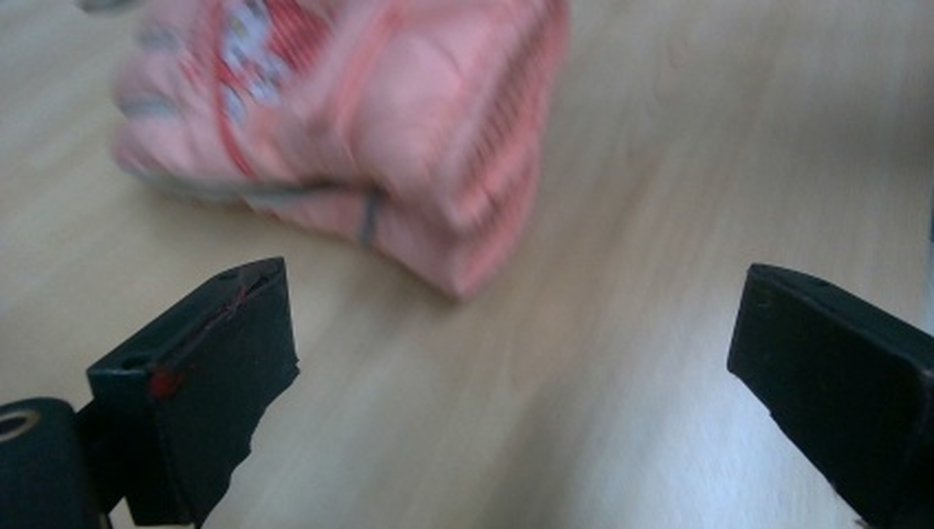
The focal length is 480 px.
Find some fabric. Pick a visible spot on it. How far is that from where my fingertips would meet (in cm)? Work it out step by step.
Where the fingertips would meet: at (507, 296), depth ≈ 11.4 cm
Fabric: at (349, 113), depth ≈ 16.3 cm
Forward = object depth - fingertip depth = 16.3 - 11.4 = 4.9 cm
Right of the fingertips ≈ -5.0 cm
Down from the fingertips ≈ -5.9 cm
Straight-line distance = sqrt(forward^2 + right^2 + down^2) = sqrt(4.9^2 + (-5.0)^2 + (-5.9)^2) = 9.2 cm
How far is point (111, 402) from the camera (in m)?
0.056
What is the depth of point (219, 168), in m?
0.191
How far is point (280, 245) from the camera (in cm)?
22.4
